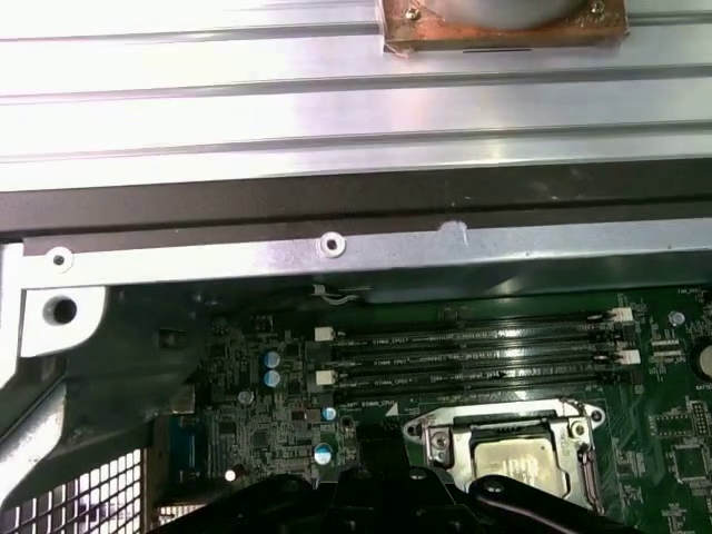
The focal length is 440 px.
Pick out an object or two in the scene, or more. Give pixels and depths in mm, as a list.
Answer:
- cpu [514,457]: 210 mm

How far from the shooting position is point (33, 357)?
0.080 meters

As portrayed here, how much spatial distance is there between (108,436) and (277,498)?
75 millimetres

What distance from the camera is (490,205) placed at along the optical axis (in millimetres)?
83

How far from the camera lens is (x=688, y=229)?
0.084 m

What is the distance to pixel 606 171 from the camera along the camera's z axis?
8.4cm

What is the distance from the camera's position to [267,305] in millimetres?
203

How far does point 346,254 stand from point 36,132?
0.277m

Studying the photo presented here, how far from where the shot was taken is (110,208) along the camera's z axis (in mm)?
80

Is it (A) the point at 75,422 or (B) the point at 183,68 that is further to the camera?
(B) the point at 183,68

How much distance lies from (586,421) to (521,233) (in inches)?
7.02

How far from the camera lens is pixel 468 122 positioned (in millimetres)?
270

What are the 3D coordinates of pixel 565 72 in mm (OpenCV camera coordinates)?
(135, -126, 278)

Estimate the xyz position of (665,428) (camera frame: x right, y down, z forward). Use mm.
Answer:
(159, 80, 222)

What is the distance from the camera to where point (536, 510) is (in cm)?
9.7

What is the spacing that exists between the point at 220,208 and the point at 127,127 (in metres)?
0.230

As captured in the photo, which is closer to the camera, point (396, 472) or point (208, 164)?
point (396, 472)

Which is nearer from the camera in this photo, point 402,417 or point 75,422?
point 75,422
